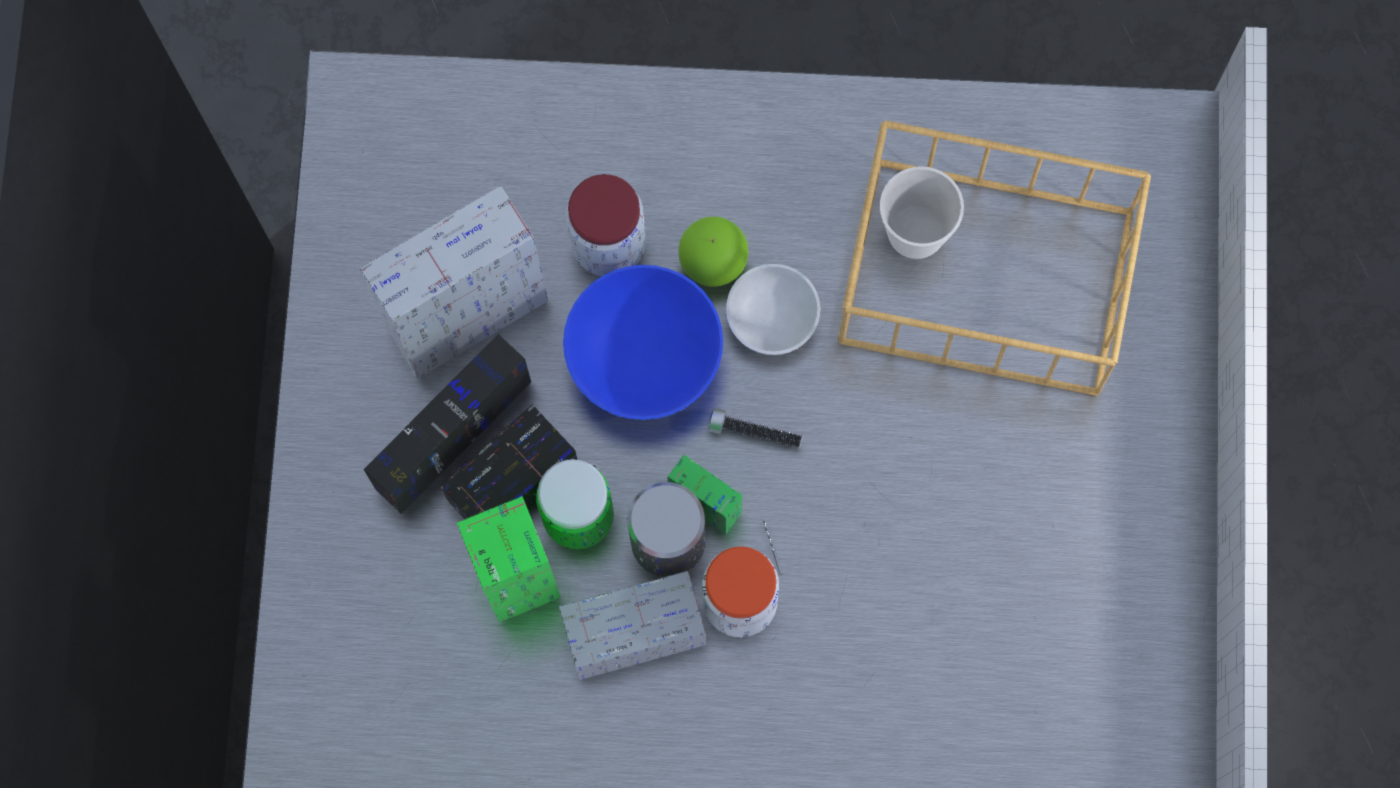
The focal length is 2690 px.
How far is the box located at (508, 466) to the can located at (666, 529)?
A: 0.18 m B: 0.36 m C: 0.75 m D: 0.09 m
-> A
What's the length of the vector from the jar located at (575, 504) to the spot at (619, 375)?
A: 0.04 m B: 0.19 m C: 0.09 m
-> B
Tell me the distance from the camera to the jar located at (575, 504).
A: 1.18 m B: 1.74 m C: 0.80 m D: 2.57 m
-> D
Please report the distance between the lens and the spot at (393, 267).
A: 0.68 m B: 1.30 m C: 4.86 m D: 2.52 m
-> D
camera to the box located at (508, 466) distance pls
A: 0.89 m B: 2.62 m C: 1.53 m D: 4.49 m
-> B
